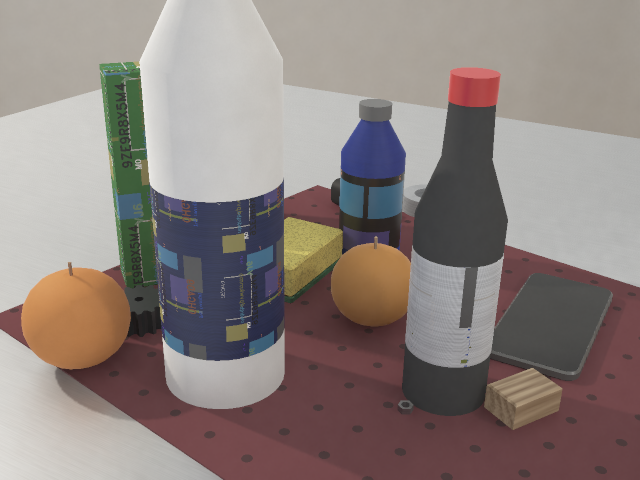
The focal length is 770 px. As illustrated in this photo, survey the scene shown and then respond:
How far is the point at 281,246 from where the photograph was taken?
518 mm

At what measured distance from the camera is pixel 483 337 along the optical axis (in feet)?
1.677

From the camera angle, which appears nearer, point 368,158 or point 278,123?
point 278,123

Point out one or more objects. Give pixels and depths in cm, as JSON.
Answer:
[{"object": "bottle", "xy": [457, 257], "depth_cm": 48.0}, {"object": "phone", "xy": [551, 326], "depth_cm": 62.5}]

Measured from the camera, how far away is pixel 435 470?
0.481 m

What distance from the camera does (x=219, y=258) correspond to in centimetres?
48.5

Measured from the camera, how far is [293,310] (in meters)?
0.659

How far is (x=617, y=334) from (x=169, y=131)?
40.4 cm

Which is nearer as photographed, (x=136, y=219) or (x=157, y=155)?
(x=157, y=155)

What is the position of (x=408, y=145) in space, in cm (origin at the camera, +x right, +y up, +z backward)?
(12.5, 13.4, -108.7)

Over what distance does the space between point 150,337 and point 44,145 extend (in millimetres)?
549

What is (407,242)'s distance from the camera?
788 mm

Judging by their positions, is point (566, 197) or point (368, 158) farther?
point (566, 197)

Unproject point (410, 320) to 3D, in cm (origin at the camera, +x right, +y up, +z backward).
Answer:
(6.2, -5.5, -52.3)

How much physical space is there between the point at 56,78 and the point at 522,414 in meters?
2.773

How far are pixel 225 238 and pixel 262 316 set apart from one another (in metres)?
0.067

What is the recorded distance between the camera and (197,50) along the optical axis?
0.437 m

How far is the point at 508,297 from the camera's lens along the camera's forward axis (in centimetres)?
68.5
